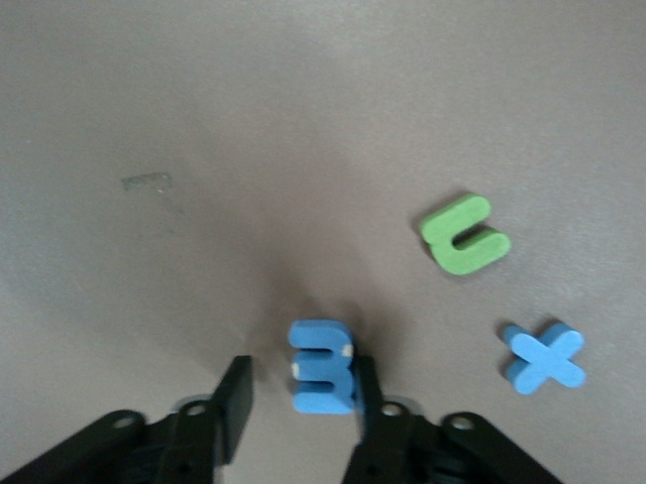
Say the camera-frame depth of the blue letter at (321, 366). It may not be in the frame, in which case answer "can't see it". 14.6 centimetres, roughly.
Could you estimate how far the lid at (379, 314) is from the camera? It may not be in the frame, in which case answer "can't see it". can't see it
